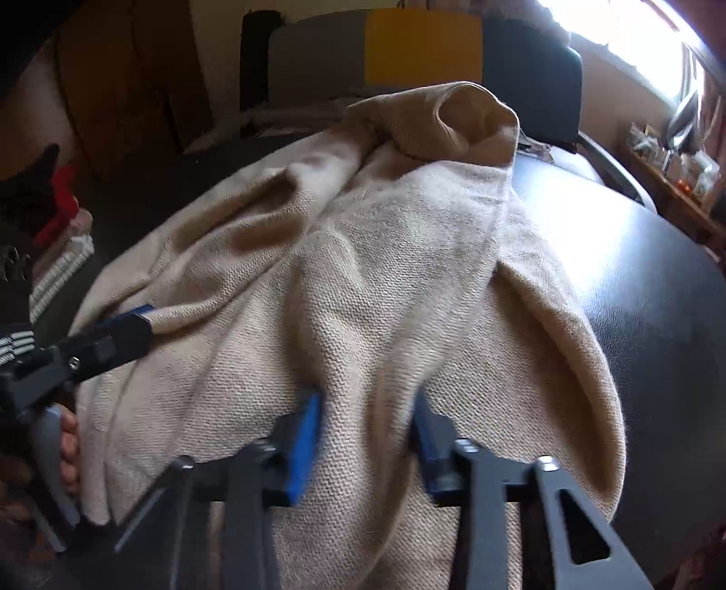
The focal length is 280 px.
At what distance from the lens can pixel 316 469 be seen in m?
0.088

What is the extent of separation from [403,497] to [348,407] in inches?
1.61

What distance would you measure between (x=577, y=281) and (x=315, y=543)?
219 millimetres

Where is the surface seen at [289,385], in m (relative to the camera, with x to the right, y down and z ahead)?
(-0.030, 0.030, 0.116)

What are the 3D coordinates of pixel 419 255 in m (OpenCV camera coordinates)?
(0.032, -0.031, 0.143)

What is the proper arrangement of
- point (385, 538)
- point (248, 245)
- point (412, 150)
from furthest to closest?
point (412, 150) > point (248, 245) > point (385, 538)

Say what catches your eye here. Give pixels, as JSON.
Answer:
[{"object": "bare table", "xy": [658, 295]}]

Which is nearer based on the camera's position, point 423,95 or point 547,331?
point 547,331

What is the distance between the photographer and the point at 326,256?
0.143m

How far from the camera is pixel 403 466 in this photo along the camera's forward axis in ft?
0.300

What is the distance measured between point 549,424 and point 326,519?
10.5 centimetres

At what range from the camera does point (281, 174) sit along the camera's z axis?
20.3cm

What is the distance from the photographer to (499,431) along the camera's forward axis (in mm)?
102

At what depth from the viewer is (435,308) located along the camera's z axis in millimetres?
124

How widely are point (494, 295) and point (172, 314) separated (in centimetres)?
18.3

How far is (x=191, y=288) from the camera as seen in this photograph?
0.158 m

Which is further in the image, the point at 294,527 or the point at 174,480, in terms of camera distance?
the point at 294,527

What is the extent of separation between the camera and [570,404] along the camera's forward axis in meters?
0.105
